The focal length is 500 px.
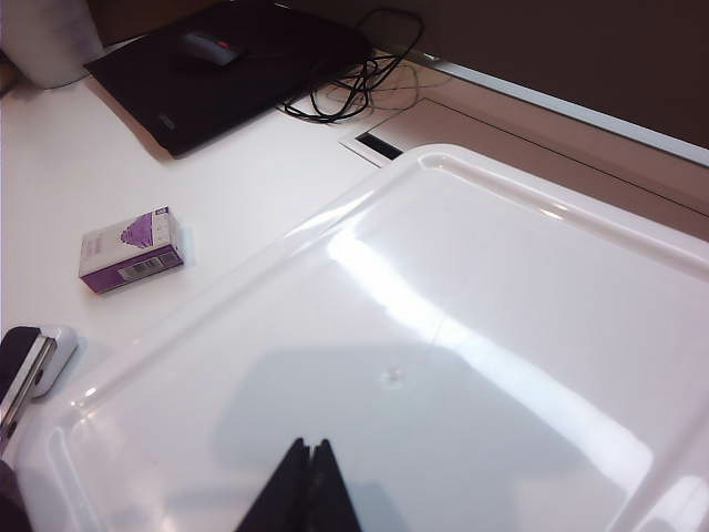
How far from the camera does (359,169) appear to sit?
18.34 inches

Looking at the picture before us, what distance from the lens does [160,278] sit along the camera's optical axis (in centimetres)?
41.2

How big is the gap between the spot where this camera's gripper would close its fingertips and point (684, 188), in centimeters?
37.4

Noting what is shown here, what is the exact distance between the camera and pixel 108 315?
15.53 inches

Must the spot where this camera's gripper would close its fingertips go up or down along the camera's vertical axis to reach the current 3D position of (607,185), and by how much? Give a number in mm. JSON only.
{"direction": "up", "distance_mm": 97}

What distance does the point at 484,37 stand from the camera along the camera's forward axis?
0.47 meters

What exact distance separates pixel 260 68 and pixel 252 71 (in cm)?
1.2

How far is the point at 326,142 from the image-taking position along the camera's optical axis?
1.674ft

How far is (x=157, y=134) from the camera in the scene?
0.55 metres

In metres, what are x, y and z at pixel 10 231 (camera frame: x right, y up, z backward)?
(-0.353, 0.033, -0.509)

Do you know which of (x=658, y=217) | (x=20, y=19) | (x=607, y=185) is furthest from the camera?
(x=20, y=19)

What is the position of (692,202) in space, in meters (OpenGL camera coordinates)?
(0.233, 0.044, -0.356)

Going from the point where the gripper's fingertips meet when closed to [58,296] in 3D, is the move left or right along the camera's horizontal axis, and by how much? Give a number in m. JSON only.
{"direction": "left", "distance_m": 0.244}

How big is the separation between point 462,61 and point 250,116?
0.783 feet

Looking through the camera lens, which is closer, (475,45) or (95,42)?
(475,45)

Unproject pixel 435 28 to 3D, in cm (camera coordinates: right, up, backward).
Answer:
(7.6, 23.9, -51.2)

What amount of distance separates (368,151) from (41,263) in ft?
1.04

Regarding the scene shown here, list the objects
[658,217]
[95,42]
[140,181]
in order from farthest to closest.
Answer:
[95,42]
[140,181]
[658,217]

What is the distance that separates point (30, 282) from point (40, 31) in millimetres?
476

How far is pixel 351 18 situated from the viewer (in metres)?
0.63

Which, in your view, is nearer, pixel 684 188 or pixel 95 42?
pixel 684 188

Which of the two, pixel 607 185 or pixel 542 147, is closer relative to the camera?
pixel 607 185

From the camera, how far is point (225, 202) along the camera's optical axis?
471 mm

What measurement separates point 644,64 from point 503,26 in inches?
5.17

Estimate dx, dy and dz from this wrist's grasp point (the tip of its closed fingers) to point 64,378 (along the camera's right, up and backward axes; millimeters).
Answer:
(-199, -43, -261)

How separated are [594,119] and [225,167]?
1.147 feet

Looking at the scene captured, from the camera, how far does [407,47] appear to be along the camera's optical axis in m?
0.57
